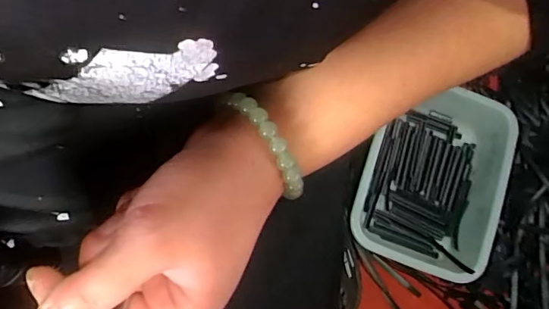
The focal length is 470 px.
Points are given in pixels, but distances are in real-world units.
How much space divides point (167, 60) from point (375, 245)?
557 mm

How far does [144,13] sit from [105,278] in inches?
3.96

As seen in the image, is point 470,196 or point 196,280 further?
point 470,196

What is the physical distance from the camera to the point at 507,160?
2.334ft

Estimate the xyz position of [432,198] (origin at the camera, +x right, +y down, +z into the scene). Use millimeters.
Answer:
(244, 69, 723)

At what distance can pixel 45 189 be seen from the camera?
263mm

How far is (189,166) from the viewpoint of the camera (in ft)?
0.612

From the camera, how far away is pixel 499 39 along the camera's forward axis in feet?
0.691

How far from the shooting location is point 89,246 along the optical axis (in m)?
0.204

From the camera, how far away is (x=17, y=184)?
263 millimetres

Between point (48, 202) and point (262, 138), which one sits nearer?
point (262, 138)

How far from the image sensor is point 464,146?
0.738 m

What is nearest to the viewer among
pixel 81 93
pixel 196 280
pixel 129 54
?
pixel 129 54

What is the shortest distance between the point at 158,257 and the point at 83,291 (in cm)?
3.1

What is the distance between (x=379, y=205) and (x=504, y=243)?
187mm

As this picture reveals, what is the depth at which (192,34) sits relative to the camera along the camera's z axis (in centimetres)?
13.7

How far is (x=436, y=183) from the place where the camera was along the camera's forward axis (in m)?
0.744

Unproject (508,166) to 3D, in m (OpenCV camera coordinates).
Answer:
(0.350, 0.019, 0.701)

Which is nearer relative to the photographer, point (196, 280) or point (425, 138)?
point (196, 280)

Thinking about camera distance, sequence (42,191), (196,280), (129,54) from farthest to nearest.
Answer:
(42,191), (196,280), (129,54)

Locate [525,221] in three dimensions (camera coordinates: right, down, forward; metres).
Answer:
(0.379, 0.101, 0.706)

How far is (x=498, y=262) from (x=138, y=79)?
2.284 feet
